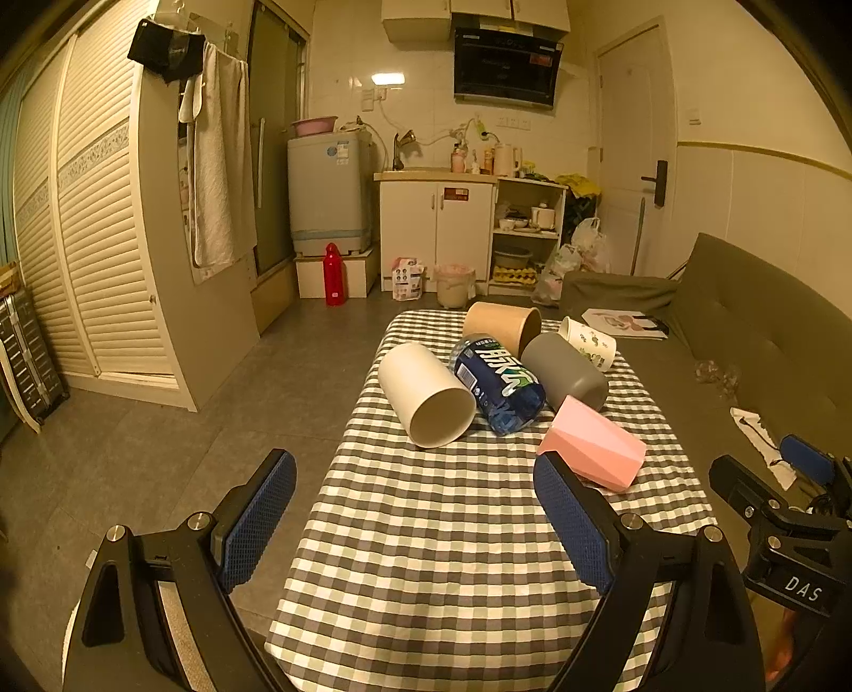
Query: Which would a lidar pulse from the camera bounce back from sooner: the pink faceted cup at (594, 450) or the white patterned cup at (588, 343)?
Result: the pink faceted cup
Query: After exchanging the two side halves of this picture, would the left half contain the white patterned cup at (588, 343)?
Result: yes
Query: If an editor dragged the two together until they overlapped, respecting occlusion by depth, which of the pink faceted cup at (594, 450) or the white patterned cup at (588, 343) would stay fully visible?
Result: the pink faceted cup
